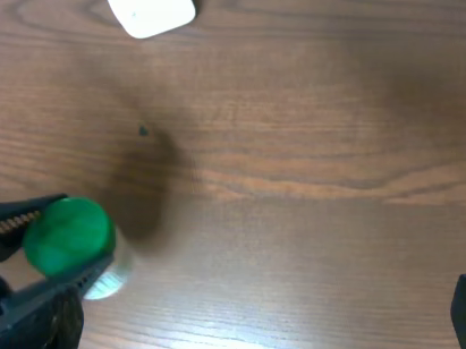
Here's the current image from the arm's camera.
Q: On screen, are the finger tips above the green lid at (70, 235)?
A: No.
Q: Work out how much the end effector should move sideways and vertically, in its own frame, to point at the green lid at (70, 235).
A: Left: 15.3 cm, then down: 9.4 cm.
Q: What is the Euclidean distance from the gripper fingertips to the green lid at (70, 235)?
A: 25.2 cm.
